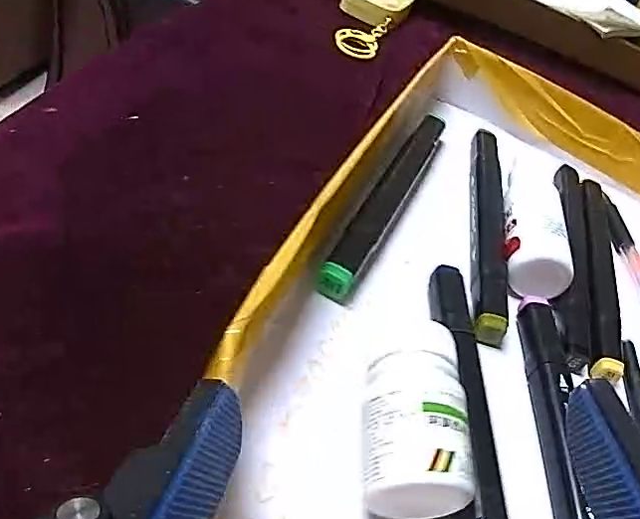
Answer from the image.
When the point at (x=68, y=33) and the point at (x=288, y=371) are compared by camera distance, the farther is the point at (x=68, y=33).
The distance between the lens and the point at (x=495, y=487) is 0.179 m.
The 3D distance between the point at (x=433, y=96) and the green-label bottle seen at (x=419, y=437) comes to 0.243 m.
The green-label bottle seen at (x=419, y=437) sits 0.164 m from the camera.
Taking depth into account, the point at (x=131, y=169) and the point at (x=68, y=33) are 1.285 m apart.
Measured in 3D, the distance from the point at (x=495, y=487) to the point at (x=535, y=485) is 0.028 m.
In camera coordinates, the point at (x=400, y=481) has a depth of 0.158 m.
